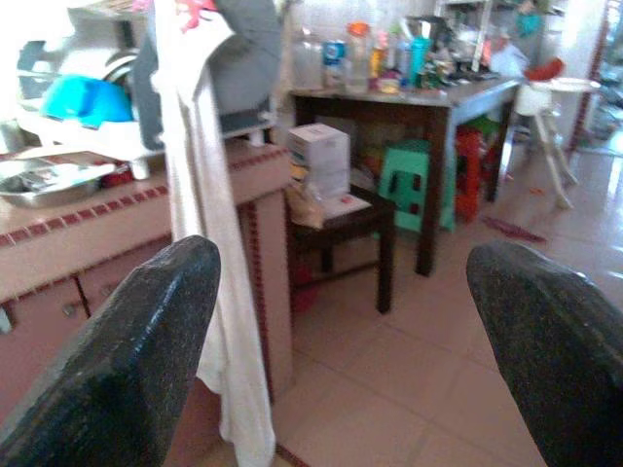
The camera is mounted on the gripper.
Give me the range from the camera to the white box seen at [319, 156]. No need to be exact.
About 114 cm.
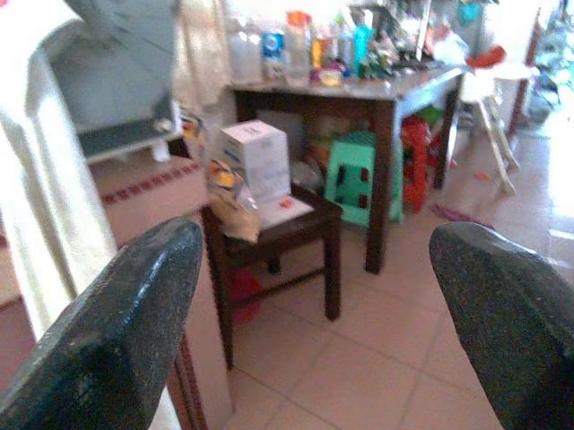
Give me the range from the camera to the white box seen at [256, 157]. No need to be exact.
About 96 cm.
